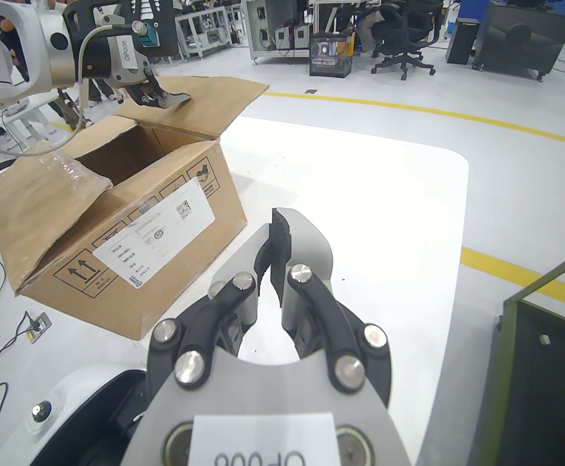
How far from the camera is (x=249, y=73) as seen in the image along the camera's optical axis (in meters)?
2.924

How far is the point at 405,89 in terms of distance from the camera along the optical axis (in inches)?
79.73

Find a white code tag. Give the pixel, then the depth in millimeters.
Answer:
(125, 50), 230 millimeters

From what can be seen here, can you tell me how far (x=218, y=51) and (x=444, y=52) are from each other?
3977 mm

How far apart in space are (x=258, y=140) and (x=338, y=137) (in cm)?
20.5

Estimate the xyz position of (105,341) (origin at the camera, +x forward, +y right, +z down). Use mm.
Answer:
(881, -725, 493)

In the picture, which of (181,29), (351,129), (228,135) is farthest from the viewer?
(181,29)

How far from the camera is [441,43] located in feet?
9.527

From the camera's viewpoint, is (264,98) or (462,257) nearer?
(462,257)

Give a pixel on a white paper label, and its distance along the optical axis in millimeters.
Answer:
[155,230], 235 millimeters

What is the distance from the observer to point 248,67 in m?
3.127

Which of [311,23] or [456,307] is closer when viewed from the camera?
[456,307]

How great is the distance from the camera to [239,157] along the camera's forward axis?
521 millimetres

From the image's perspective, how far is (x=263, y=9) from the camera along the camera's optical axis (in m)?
2.711

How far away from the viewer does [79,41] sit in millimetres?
186

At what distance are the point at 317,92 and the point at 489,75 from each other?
78.15 inches

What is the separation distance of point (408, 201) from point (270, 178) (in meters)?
0.268

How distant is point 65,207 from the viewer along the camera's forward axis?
19.5 cm

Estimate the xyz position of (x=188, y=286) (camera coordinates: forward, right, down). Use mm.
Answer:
(318, -128, 89)

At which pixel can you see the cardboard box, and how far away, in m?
(119, 309), 0.236 m
